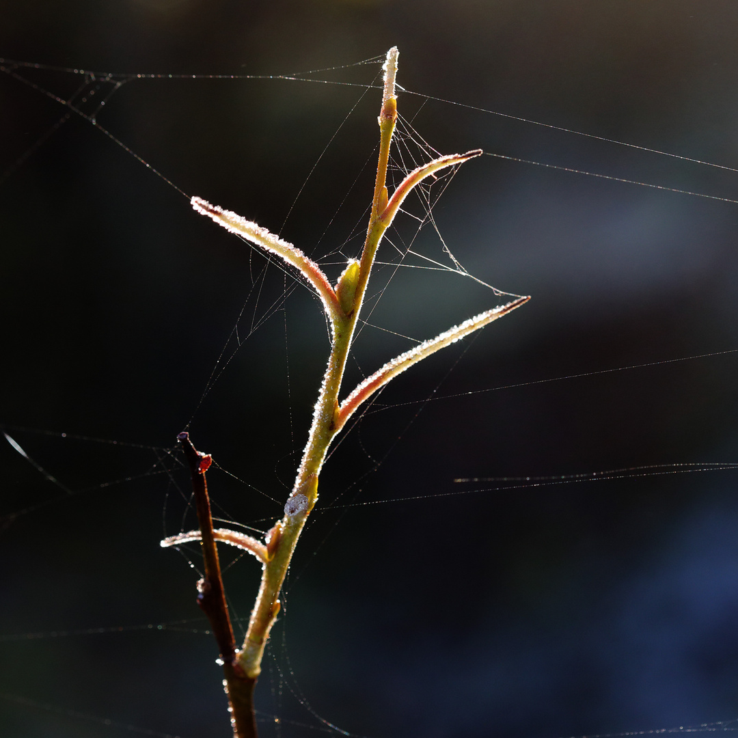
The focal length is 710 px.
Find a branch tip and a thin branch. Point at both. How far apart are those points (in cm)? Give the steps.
Branch tip: pixel (272, 248), depth ≈ 5.8 cm
Thin branch: pixel (419, 357), depth ≈ 6.0 cm
Offset in the image plane ≈ 1.5 cm
Depth offset = 6.0 − 5.8 = 0.2 cm
Straight-line distance = √(offset in the image plane² + depth offset²) = √(1.5² + 0.2²) = 1.5 cm
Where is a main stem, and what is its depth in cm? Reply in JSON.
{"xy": [326, 412], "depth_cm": 5.9}
